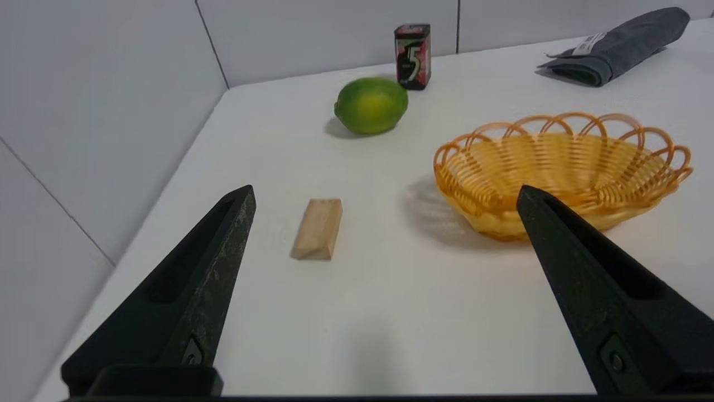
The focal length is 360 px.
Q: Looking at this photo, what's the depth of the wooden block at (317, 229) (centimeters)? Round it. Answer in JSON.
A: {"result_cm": 31}
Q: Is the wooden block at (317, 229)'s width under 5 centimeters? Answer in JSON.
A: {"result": true}
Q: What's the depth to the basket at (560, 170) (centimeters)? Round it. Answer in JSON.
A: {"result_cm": 32}
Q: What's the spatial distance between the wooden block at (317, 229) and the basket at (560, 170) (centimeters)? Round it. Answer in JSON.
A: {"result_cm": 22}
